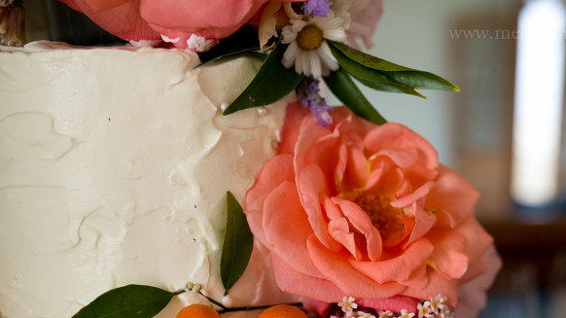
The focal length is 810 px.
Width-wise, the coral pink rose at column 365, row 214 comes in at 0.100 metres.
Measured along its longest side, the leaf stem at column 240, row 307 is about 0.046 metres.
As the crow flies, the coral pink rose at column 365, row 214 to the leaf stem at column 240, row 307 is 0.065 metres.
